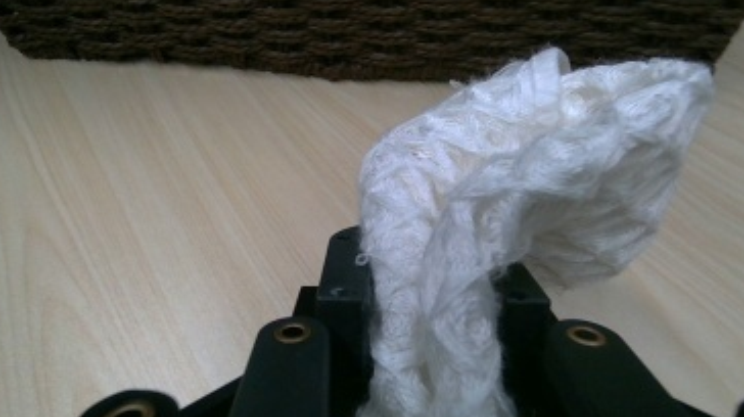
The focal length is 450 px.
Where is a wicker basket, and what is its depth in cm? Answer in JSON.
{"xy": [440, 31], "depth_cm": 20.9}
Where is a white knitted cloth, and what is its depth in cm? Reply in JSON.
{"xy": [524, 174], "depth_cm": 7.4}
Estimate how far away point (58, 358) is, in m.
0.158
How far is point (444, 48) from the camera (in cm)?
21.5
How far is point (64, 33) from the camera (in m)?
0.239
